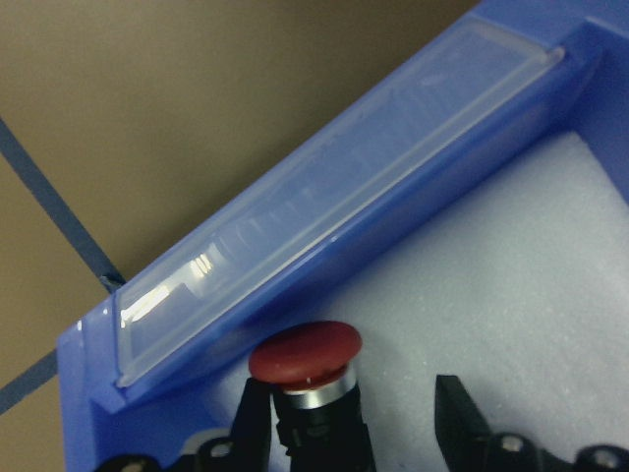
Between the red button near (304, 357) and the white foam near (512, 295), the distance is nine centimetres.
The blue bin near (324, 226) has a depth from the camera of fourteen centimetres.
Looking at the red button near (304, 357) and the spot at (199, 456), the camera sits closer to the spot at (199, 456).
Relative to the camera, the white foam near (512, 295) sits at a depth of eighteen centimetres.
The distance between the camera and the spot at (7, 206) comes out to twenty-one centimetres.
